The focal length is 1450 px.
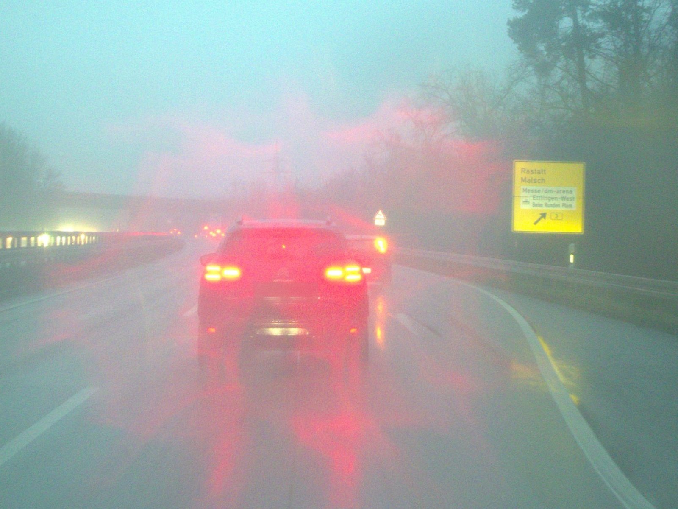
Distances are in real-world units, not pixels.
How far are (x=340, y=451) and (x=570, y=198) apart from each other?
32059mm

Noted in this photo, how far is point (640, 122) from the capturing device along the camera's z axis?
44.6 metres

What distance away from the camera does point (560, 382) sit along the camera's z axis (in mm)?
45090

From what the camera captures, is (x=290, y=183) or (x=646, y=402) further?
(x=646, y=402)

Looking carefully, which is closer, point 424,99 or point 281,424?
point 281,424

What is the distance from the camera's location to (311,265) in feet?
46.1

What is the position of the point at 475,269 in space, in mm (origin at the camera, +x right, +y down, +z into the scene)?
(4256, 451, 45221)

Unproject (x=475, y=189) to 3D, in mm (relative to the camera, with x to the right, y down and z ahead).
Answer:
(4248, -2006, 45245)

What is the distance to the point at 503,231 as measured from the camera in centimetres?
4527

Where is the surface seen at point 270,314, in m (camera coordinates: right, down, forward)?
(-0.66, 0.57, 14.05)

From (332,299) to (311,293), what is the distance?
0.21m

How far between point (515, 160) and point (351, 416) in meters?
31.8

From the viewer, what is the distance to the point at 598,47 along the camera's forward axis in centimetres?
4457

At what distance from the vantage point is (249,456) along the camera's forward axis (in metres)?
14.0

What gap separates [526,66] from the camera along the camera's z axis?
44774 mm

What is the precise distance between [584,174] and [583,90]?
2.61 metres

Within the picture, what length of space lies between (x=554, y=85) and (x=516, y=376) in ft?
29.6

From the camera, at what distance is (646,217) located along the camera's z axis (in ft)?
147

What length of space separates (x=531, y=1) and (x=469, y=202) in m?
6.43

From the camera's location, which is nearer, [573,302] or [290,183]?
[290,183]

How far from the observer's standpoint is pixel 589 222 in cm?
4507
